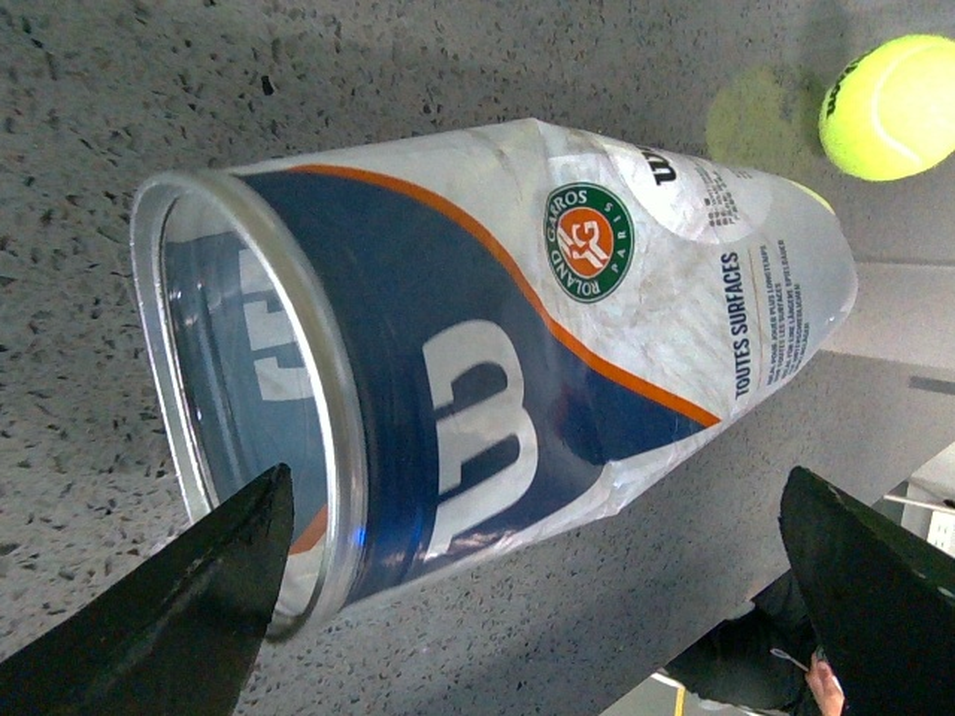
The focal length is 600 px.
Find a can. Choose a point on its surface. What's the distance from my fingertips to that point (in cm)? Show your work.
Where the fingertips would meet: pixel (529, 492), depth: about 10.2 cm
Can: pixel (482, 328), depth: about 10.3 cm
Forward = object depth - fingertip depth = 10.3 - 10.2 = 0.1 cm
Right of the fingertips: about -0.8 cm
Down from the fingertips: about -2.8 cm
Total distance = sqrt(forward^2 + right^2 + down^2) = sqrt(0.1^2 + (-0.8)^2 + (-2.8)^2) = 2.9 cm
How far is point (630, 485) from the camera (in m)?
0.143
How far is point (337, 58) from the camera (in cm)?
14.2
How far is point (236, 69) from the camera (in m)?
0.127
